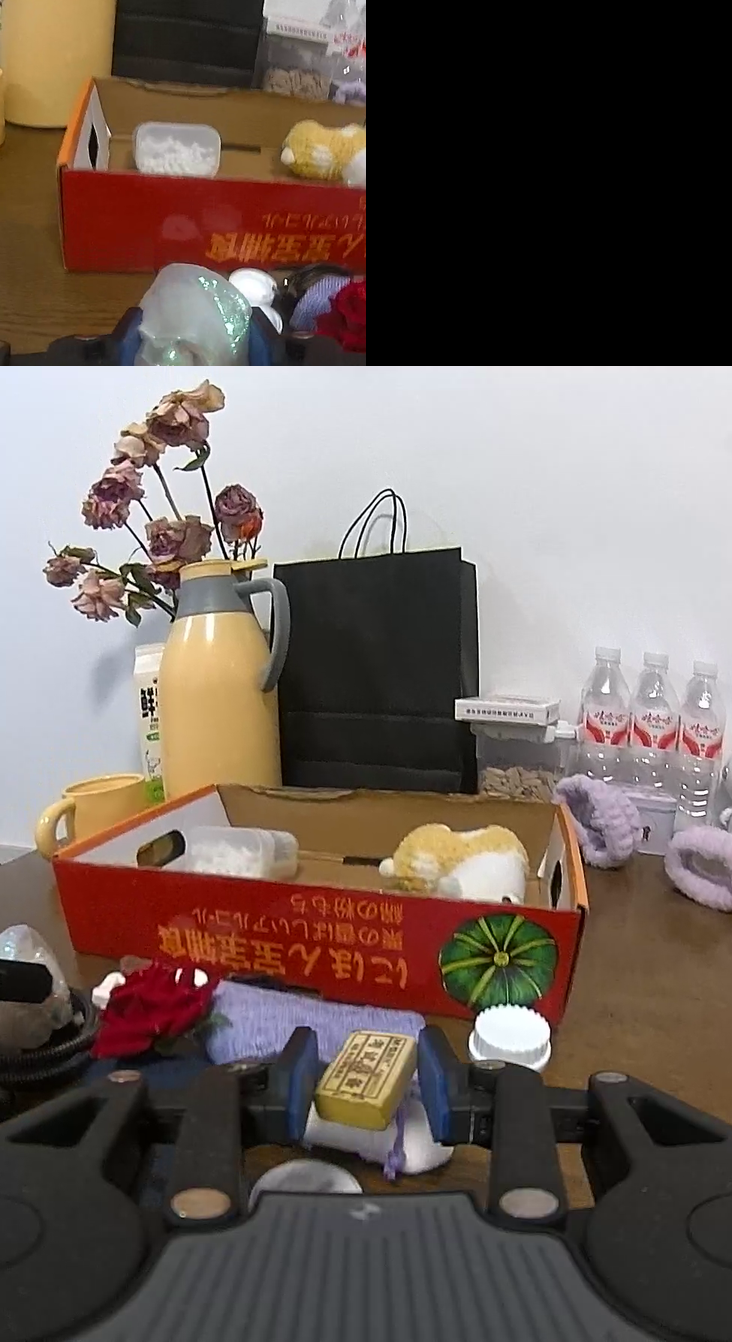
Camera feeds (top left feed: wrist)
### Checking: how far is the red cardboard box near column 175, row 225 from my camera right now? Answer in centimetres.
Approximately 24.3 centimetres.

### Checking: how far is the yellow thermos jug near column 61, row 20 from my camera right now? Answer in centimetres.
Approximately 42.7 centimetres.

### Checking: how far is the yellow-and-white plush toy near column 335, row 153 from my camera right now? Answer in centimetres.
Approximately 39.4 centimetres.

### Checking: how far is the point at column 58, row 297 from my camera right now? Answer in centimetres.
Approximately 23.4 centimetres.

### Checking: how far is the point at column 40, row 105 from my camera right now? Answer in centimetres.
Approximately 45.7 centimetres.

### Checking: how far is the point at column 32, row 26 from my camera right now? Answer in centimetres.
Approximately 42.4 centimetres.

